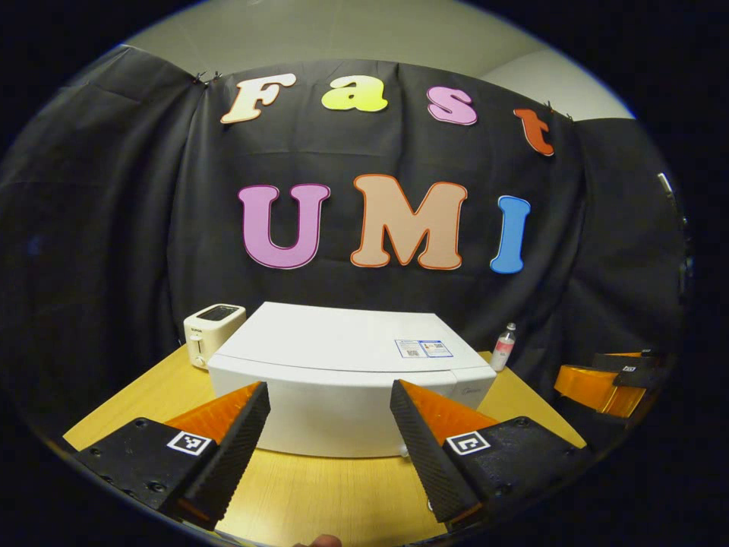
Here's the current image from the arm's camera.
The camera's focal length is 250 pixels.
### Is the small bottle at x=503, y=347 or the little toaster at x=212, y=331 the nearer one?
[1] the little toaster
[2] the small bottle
1

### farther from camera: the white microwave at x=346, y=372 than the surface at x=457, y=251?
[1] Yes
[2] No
2

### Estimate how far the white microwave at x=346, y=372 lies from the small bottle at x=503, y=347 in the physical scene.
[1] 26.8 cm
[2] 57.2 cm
2

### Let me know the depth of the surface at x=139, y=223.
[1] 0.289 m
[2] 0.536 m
2

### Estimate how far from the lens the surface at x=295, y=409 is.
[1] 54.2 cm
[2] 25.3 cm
2

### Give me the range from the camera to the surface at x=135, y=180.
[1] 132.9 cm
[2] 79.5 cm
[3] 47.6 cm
3

